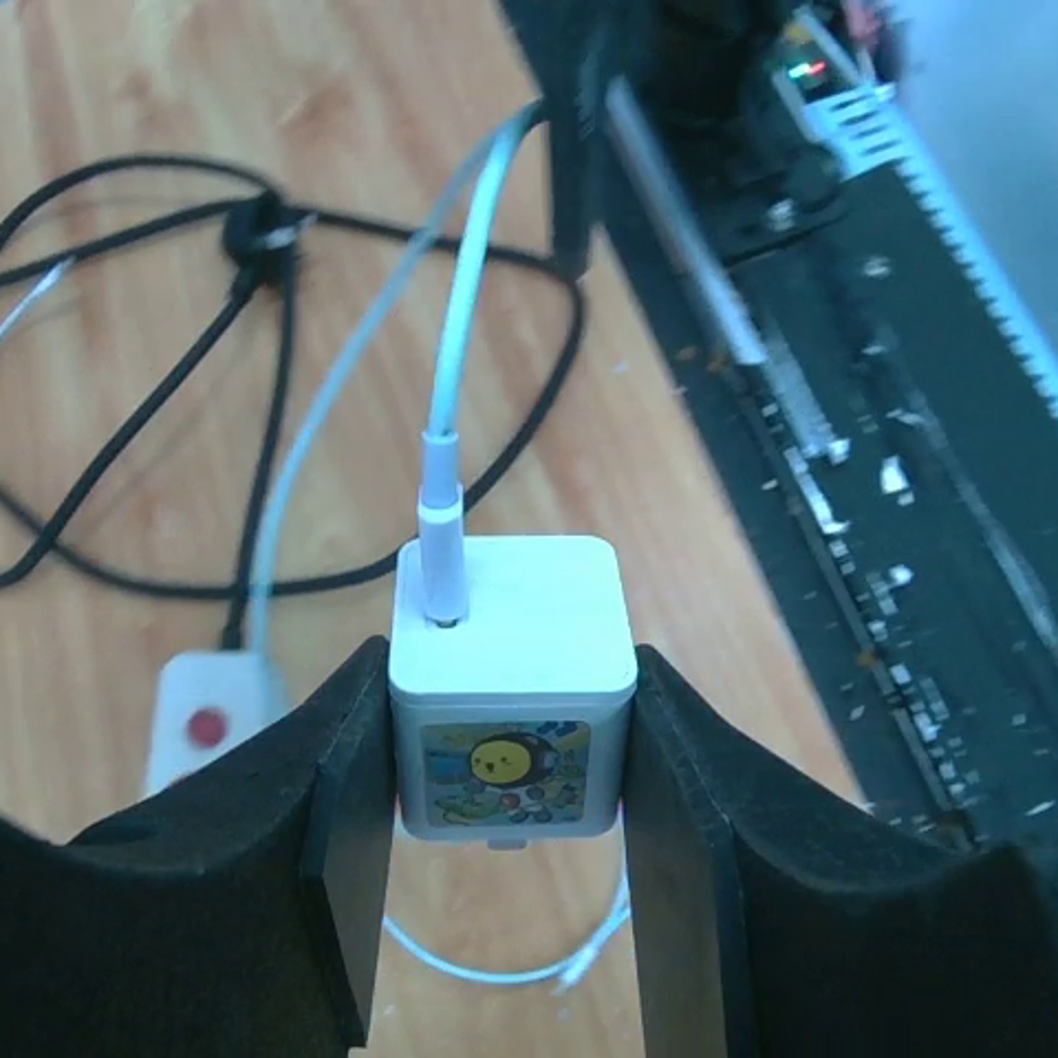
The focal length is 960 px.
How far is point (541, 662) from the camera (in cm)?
12.2
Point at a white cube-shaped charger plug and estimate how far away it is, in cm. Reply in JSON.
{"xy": [508, 682], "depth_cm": 11.9}
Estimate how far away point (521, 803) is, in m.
0.131
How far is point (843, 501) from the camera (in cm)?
41.7
